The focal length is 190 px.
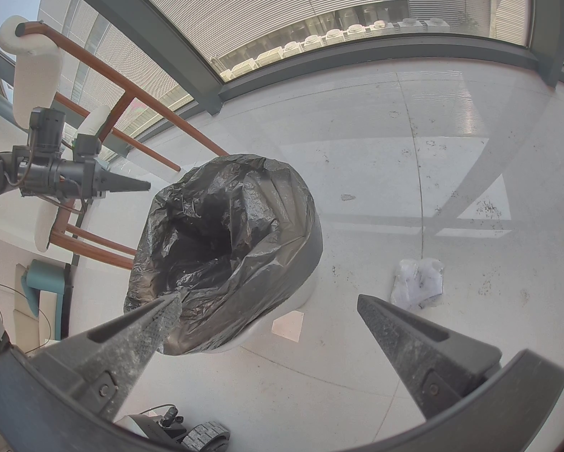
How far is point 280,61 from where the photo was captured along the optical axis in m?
0.57

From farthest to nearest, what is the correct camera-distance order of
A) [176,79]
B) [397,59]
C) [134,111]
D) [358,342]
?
[134,111] > [176,79] > [397,59] > [358,342]

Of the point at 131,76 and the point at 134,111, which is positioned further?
the point at 134,111

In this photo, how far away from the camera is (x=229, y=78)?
681mm

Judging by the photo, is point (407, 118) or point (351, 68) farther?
point (351, 68)

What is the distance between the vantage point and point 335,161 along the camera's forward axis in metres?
0.43

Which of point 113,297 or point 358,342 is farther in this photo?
point 113,297

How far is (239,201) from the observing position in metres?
0.20

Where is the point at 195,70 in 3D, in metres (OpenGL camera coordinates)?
(-0.361, 0.651, -0.576)

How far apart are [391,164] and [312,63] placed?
1.589ft

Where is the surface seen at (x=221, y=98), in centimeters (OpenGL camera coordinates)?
(-28.7, 60.3, -73.1)

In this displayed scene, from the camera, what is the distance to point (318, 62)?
50.4 cm

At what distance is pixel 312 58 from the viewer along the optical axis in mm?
506

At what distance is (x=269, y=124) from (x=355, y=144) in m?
0.31

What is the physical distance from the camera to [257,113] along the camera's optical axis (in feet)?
2.04

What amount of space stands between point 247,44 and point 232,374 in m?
1.07

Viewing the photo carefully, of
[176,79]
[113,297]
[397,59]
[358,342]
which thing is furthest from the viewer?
[113,297]

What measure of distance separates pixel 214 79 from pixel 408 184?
2.878 feet

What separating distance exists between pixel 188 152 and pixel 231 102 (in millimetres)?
315

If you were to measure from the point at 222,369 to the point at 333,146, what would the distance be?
2.106ft

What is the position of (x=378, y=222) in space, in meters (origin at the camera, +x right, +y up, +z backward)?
(0.194, 0.004, -0.353)

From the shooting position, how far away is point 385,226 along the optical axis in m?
0.34

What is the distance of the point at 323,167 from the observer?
0.44 meters
